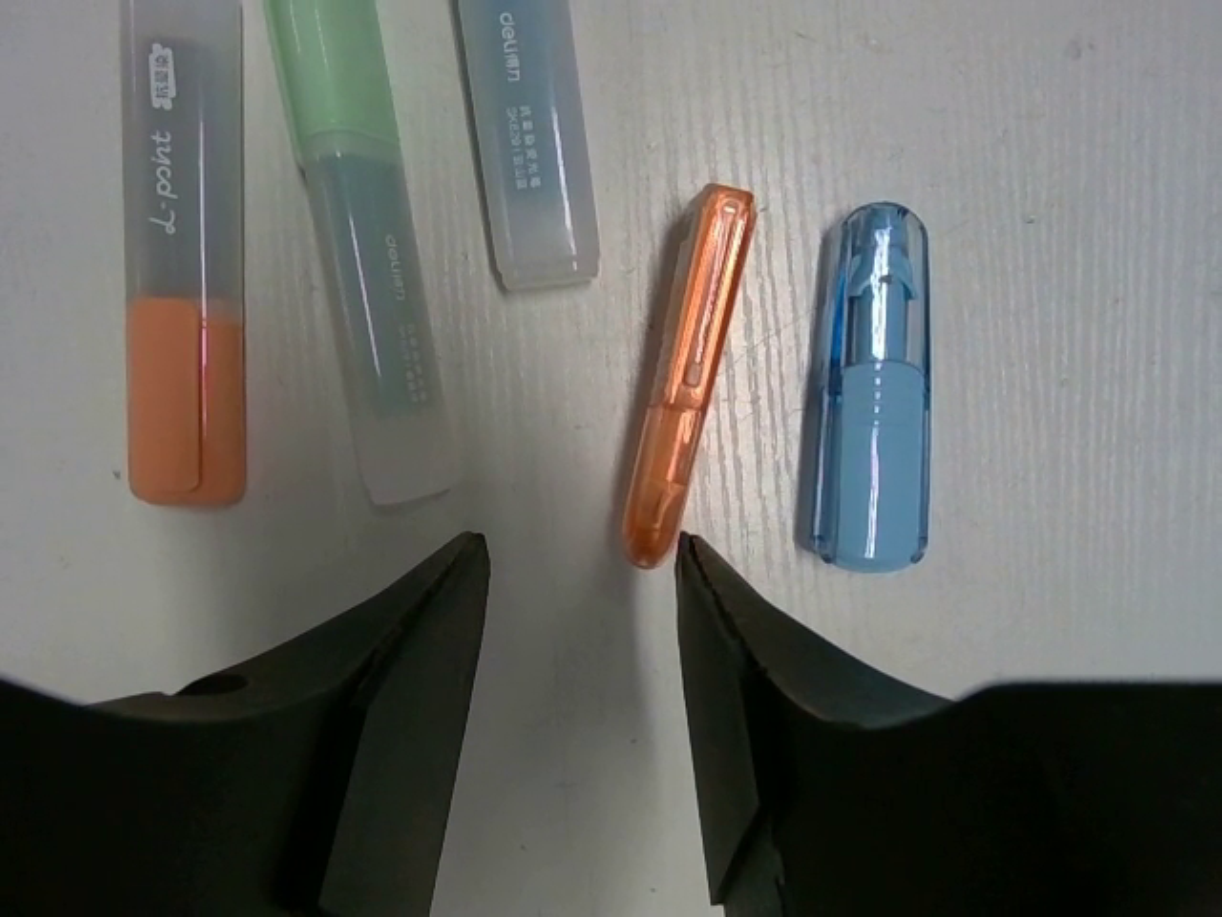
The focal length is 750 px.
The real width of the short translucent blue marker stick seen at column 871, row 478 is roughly 2.4 cm.
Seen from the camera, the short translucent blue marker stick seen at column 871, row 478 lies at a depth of 17.0 cm.
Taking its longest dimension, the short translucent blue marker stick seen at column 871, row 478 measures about 8.4 cm.
